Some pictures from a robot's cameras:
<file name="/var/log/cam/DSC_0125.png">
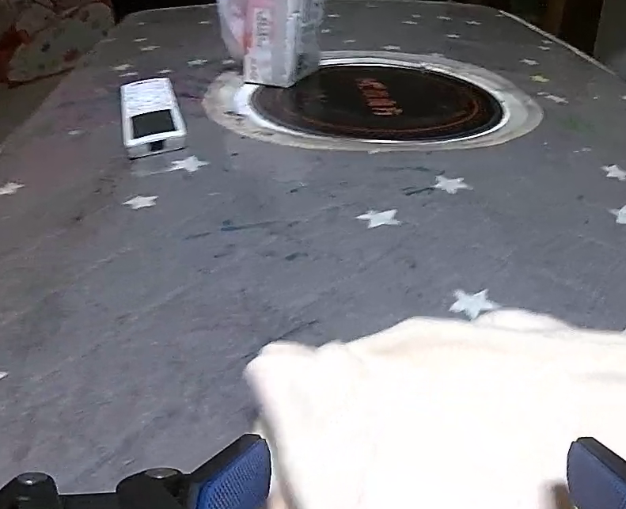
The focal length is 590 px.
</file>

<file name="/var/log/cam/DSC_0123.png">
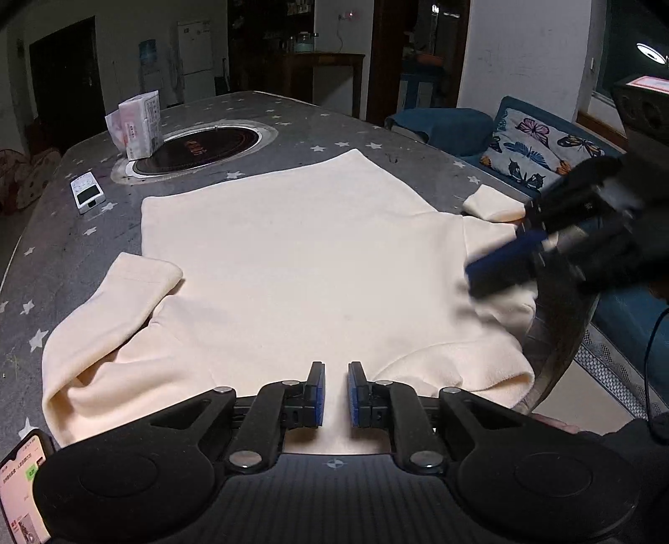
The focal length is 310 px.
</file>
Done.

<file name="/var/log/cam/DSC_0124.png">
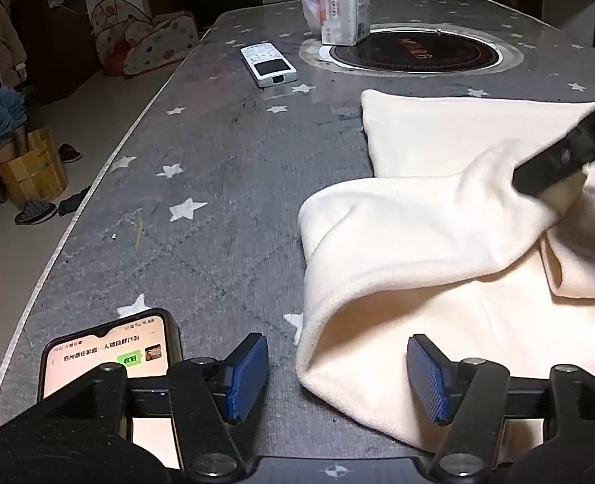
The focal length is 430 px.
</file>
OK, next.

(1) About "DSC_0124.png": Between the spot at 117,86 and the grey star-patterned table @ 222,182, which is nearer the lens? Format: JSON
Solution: {"answer": "grey star-patterned table @ 222,182"}
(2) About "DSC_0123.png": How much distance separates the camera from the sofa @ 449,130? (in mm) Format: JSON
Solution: {"answer_mm": 1193}
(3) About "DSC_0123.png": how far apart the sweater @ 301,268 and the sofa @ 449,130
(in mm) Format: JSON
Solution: {"answer_mm": 1312}
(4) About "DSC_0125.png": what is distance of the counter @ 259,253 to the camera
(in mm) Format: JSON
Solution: {"answer_mm": 309}
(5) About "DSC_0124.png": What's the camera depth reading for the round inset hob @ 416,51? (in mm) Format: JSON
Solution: {"answer_mm": 524}
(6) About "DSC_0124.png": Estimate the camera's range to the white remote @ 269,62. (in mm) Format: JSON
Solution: {"answer_mm": 476}
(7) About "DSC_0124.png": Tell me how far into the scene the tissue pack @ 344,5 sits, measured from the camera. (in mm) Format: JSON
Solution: {"answer_mm": 528}
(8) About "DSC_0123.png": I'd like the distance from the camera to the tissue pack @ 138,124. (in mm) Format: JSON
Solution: {"answer_mm": 404}
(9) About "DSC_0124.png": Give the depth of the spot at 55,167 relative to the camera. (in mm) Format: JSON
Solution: {"answer_mm": 1693}
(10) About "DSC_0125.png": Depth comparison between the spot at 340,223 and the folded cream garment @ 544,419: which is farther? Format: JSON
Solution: {"answer": "spot at 340,223"}
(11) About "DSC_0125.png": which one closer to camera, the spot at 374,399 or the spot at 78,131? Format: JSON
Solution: {"answer": "spot at 374,399"}
